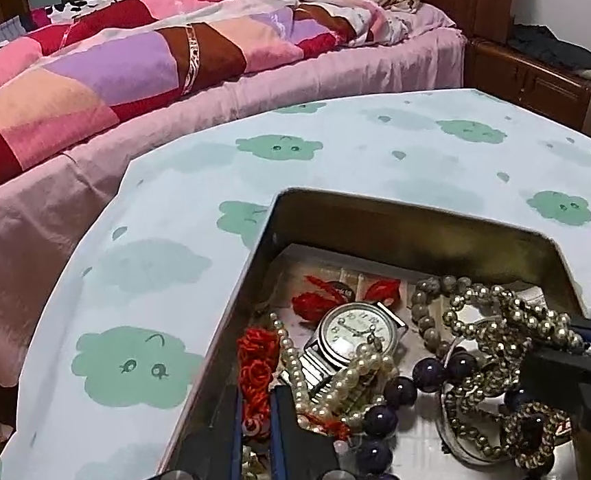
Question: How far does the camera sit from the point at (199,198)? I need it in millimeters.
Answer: 274

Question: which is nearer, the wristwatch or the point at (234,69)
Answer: wristwatch

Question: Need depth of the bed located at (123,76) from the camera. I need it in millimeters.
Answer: 735

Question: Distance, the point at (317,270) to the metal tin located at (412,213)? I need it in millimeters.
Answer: 58

